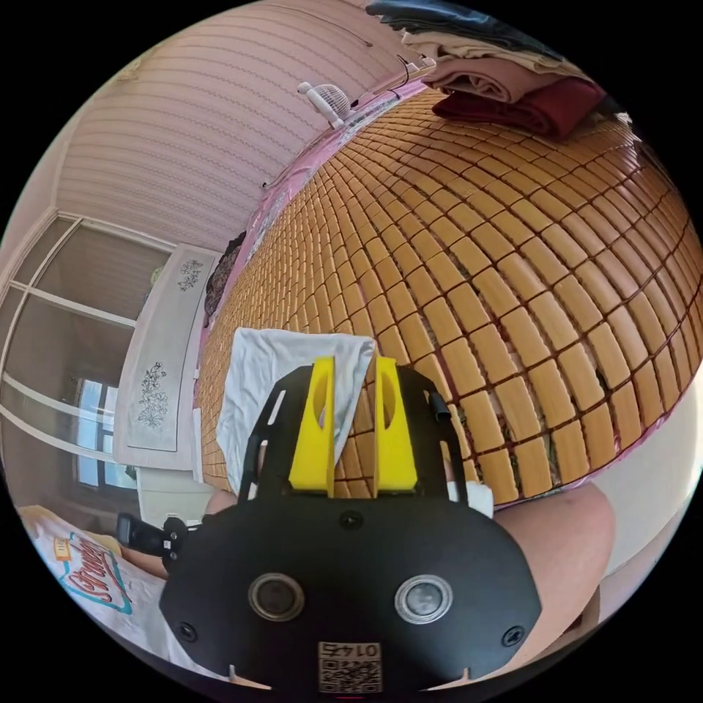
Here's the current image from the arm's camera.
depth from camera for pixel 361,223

26.3 centimeters.

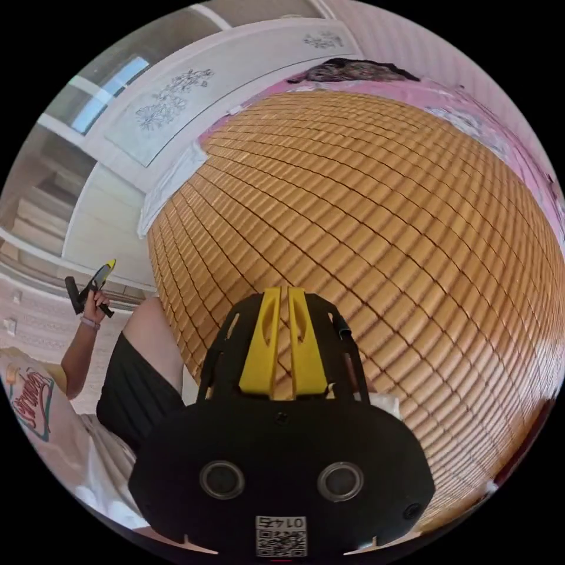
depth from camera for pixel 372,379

17.3 centimeters.

